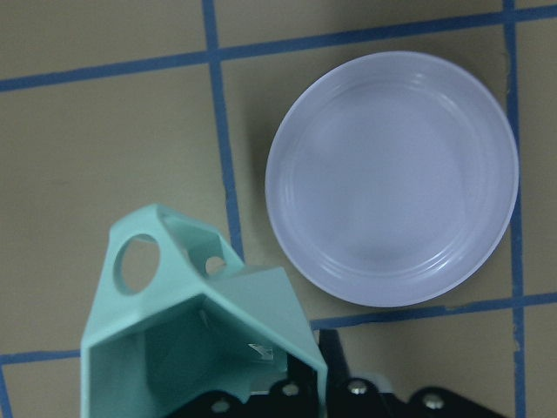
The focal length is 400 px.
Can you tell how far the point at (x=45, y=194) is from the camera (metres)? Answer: Maybe 0.351 m.
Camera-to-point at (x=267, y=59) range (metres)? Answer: About 0.331 m.
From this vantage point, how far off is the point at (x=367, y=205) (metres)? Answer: 0.344 m, roughly.
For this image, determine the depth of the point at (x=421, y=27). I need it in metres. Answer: Maybe 0.326 m.
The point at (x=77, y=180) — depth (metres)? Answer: Somewhere near 0.349 m.
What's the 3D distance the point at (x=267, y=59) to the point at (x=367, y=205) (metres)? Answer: Just about 0.147 m.
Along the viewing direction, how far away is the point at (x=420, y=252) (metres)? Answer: Approximately 0.348 m.
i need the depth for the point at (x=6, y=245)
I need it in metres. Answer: Its depth is about 0.359 m.
